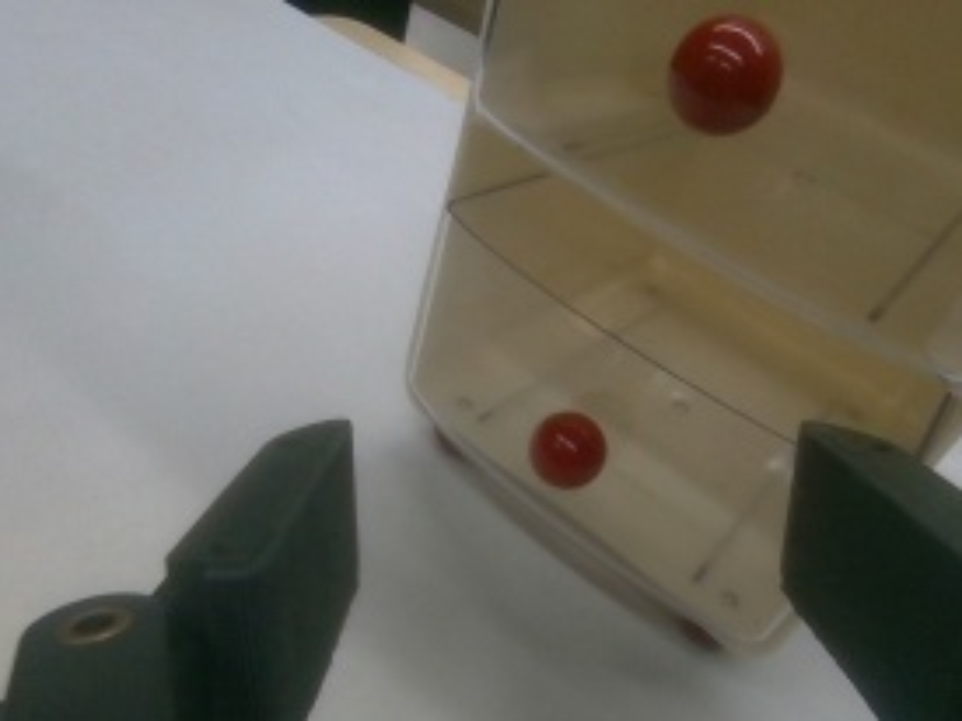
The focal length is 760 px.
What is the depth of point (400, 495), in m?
0.224
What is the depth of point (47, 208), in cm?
28.4
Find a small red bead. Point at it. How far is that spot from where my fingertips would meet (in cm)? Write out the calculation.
Where the fingertips would meet: pixel (563, 464), depth ~ 11.2 cm
Small red bead: pixel (568, 446), depth ~ 16.5 cm
Ahead = object depth - fingertip depth = 16.5 - 11.2 = 5.3 cm
Right of the fingertips ~ 0.5 cm
Down from the fingertips ~ -0.1 cm
Distance = sqrt(ahead**2 + right**2 + down**2) = sqrt(5.3**2 + 0.5**2 + (-0.1)**2) = 5.3 cm
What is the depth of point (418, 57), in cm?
58.1
